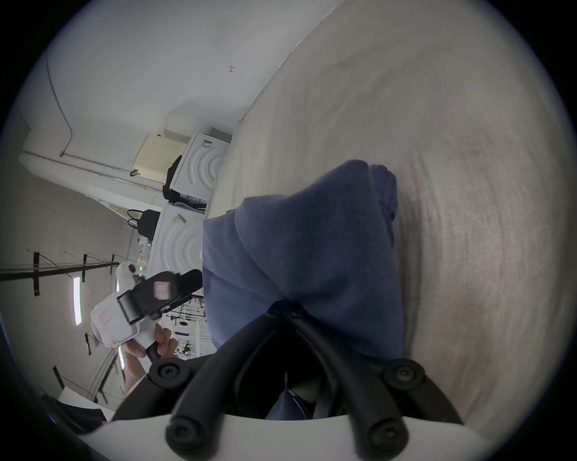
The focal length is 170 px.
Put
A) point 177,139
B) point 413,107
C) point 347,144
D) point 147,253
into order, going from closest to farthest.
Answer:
point 413,107
point 347,144
point 147,253
point 177,139

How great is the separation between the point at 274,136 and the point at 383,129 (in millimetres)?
196

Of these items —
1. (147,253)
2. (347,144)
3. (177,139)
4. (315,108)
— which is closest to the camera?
(347,144)

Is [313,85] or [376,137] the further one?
[313,85]

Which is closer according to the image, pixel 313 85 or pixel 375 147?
pixel 375 147

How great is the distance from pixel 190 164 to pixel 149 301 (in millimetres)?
1241

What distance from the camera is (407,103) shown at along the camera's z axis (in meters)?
0.063

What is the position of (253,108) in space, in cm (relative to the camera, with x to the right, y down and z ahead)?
(-19.0, -66.2, 75.5)

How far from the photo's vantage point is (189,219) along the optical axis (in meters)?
1.052

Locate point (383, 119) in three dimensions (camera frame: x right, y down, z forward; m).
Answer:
(0.058, -0.068, 0.079)

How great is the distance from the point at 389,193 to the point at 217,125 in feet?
5.316

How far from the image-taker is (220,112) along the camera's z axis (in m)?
1.080

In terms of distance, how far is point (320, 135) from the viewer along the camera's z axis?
0.436 feet

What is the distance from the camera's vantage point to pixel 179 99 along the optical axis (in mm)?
894

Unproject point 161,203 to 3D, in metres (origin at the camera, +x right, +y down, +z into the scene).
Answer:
(-1.522, -0.330, 1.663)

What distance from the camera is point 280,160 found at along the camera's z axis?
194mm

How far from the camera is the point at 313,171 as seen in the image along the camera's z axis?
13.1cm

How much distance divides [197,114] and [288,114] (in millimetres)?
1417

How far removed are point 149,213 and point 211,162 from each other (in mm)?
626

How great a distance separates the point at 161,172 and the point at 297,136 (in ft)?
5.080

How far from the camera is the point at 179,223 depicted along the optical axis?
1012mm

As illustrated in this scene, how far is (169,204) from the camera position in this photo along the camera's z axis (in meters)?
0.983
